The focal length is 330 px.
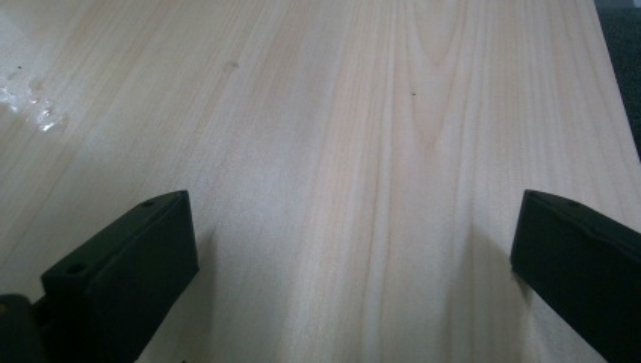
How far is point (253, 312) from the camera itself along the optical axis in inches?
3.64

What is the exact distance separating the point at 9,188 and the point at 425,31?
6.54 inches

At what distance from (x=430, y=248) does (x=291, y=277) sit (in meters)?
0.043

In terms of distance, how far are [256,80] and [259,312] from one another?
0.278 feet

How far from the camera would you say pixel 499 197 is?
10.8 centimetres

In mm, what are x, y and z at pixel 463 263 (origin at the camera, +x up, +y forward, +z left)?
(-25, 99, -43)

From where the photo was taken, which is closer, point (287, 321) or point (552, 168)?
point (287, 321)

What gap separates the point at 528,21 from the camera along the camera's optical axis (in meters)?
0.145

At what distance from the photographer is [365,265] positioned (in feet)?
0.323

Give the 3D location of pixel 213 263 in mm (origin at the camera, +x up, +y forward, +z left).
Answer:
(-25, 98, 32)

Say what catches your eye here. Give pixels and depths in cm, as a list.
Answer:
- table [363,114]: 12.2 cm

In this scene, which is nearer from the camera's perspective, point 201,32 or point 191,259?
point 191,259

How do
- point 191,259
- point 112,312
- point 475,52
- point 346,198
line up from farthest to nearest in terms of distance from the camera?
1. point 475,52
2. point 346,198
3. point 191,259
4. point 112,312

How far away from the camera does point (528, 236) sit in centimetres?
8.0

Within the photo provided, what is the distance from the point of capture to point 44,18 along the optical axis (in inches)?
5.61

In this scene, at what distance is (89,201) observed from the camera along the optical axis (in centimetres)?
10.6

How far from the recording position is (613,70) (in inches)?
5.21

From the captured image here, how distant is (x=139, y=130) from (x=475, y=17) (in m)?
0.148
